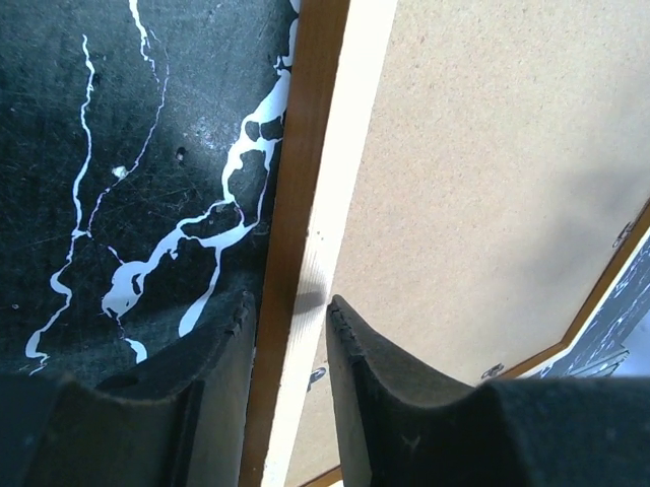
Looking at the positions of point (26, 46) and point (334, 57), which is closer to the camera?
point (26, 46)

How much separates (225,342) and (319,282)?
5.7 centimetres

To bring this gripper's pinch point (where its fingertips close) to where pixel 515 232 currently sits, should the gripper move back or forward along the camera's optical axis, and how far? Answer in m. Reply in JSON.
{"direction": "forward", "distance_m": 0.089}

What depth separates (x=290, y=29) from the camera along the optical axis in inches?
4.55

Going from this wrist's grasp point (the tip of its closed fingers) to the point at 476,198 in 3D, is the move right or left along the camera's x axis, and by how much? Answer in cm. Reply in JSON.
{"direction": "right", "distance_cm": 7.8}

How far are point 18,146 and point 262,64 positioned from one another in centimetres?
6.2

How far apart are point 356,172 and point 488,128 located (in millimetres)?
63

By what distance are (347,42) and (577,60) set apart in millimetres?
127

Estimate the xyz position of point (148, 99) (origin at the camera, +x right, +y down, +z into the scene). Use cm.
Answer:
(-4.3, -3.5, 10.4)

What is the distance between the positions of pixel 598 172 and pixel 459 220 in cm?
11.9

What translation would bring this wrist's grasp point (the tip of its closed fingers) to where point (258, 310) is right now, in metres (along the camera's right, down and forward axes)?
(-0.013, 0.006, 0.017)

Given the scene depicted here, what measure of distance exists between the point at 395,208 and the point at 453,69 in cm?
5.1

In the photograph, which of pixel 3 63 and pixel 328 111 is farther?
pixel 328 111

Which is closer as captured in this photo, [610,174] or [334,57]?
[334,57]

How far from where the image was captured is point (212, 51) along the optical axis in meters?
0.107

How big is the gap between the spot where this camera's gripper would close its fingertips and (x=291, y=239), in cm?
2.2

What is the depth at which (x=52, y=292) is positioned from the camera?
11.5cm

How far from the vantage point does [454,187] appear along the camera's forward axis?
18.2 cm

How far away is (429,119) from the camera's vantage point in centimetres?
15.1

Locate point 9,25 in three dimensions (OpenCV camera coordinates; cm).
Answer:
(-6.1, -4.2, 8.1)

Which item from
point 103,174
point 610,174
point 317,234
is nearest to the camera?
point 103,174

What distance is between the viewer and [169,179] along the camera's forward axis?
0.386ft

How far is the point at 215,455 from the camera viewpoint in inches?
3.14

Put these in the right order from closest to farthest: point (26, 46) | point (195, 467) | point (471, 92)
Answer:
point (195, 467) < point (26, 46) < point (471, 92)

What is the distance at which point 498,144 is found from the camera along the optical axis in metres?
0.184

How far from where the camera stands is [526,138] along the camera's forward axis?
0.635 ft

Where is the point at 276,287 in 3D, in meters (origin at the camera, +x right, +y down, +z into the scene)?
(-0.017, 0.016, 0.154)
